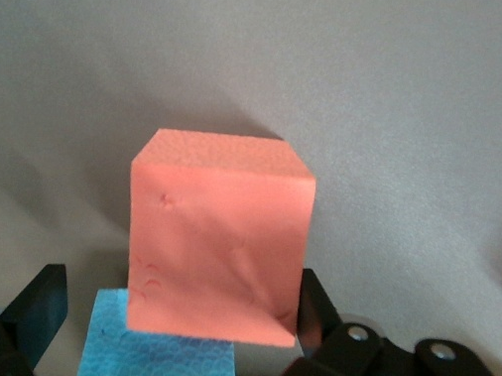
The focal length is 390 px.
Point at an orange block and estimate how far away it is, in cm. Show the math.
Pixel: (222, 202)
Opposite edges: (131, 227), (304, 245)
Size in pixels = √((304 - 131)² + (245 - 227)²) = 174 px
Real size ≈ 5.6 cm
Depth = focal length · real size / size in pixels = 390 · 5.6 / 174 = 12.6 cm
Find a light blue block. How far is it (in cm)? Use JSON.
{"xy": [116, 350], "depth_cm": 14.4}
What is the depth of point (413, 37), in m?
0.17
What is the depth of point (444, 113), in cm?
17.2
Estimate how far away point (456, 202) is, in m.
0.18
